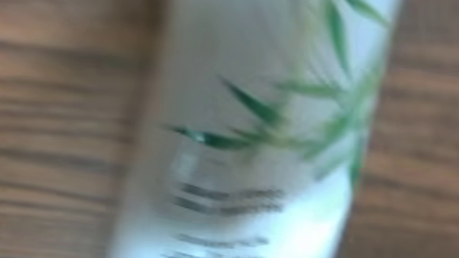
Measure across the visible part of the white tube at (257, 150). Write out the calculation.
Real size ≈ 5.2 cm
Opposite edges: (144, 124), (357, 174)
Apparent size = √((357 - 144)² + (174 - 124)²) = 219 px
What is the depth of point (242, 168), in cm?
10.5
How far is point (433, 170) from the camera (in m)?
0.142
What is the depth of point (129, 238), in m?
0.121
